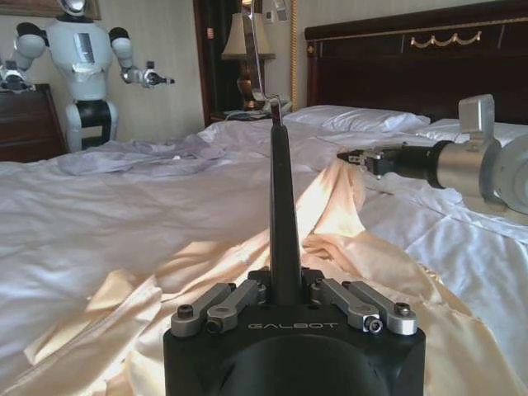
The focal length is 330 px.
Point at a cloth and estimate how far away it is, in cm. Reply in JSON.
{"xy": [190, 156], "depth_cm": 123.4}
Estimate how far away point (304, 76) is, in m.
2.517
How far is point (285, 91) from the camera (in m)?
2.708
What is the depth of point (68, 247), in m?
0.675
